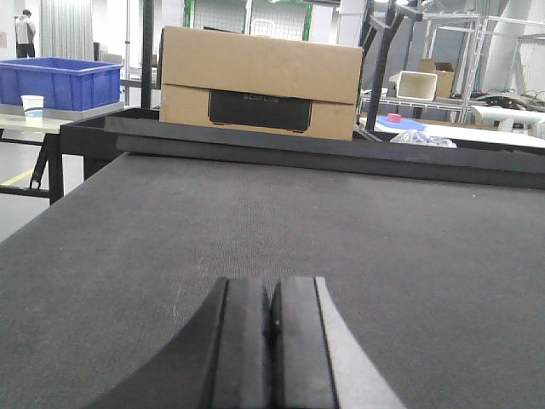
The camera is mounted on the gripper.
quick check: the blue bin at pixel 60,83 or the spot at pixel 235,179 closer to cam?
Of the spot at pixel 235,179 and the blue bin at pixel 60,83, the one nearer the lens is the spot at pixel 235,179.
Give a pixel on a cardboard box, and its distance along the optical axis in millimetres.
260,81, 967 mm
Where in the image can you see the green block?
I don't see any green block in this image.
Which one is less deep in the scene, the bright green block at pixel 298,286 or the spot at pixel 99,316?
The camera can't see the bright green block from here.
